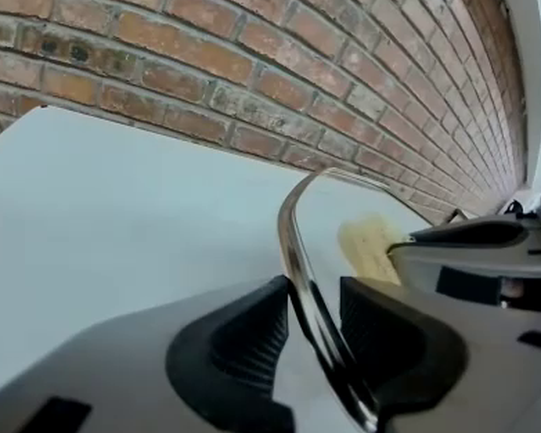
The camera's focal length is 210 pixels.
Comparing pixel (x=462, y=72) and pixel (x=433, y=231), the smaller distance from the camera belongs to pixel (x=433, y=231).
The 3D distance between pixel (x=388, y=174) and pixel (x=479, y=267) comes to 0.609 metres.
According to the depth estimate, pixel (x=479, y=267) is 0.074 metres from the camera.
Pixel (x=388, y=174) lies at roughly 0.594 metres from the camera.
